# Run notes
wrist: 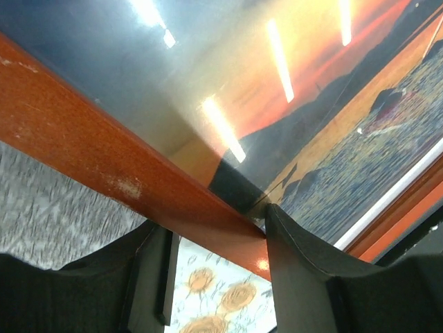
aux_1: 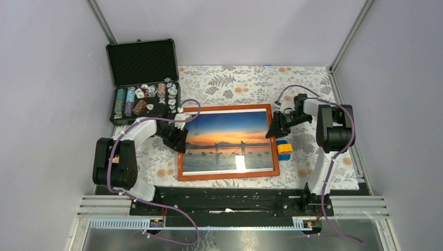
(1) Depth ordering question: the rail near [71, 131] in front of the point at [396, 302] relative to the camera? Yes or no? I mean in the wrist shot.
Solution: No.
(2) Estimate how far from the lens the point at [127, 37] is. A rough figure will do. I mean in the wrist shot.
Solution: Roughly 4 inches.
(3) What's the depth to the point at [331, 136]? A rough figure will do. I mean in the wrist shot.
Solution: Roughly 6 inches.
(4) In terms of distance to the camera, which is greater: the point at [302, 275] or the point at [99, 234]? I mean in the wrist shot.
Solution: The point at [99, 234].
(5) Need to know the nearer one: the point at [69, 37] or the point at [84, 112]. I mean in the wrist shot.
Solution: The point at [84, 112].
